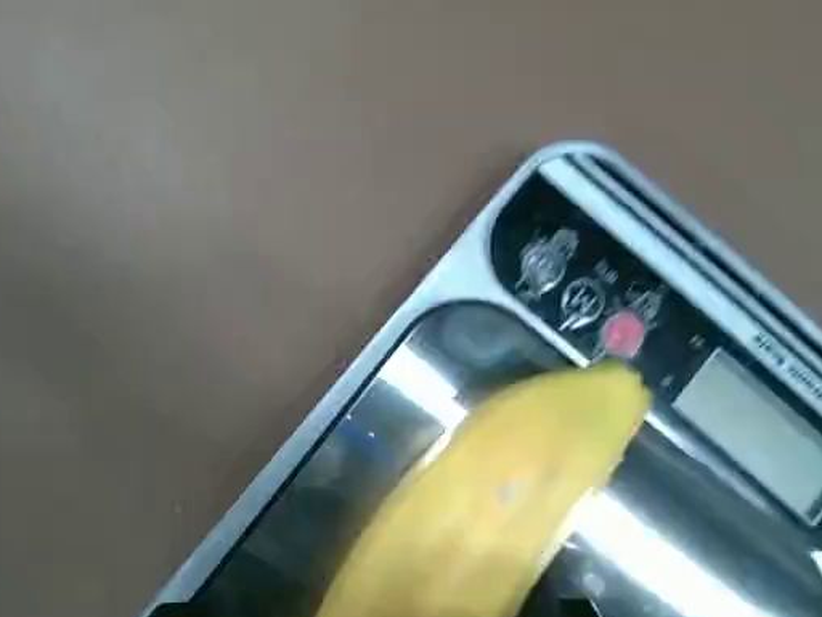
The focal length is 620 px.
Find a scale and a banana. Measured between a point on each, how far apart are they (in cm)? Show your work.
Scale: at (771, 465), depth ≈ 17.6 cm
Banana: at (424, 596), depth ≈ 14.0 cm
Gap across the image ≈ 10.3 cm
Depth gap = 17.6 - 14.0 = 3.6 cm
Distance = √(gap across the image² + depth gap²) = √(10.3² + 3.6²) = 10.9 cm
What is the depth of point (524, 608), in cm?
16.4
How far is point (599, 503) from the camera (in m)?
0.167
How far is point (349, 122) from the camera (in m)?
0.199
